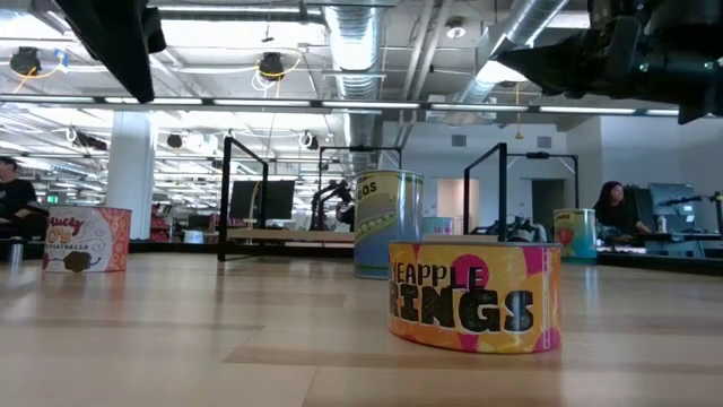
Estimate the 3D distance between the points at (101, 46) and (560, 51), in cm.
41.6
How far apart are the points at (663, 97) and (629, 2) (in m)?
0.109
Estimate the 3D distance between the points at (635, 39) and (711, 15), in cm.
13.9
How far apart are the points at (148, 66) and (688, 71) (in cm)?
49.1
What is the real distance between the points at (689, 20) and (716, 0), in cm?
3.4
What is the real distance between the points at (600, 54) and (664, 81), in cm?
9.3
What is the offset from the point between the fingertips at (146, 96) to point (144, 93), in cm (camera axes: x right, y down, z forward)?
0.2, -0.1, -0.6
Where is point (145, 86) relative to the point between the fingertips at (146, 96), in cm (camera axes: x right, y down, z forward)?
0.3, -0.5, -0.6
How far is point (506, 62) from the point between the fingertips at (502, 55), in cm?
1.1
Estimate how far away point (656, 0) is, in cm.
34.9
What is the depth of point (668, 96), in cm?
38.8
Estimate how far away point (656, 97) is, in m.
0.393
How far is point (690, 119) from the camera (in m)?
0.390
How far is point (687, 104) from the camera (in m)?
0.396
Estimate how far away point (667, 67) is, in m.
0.372
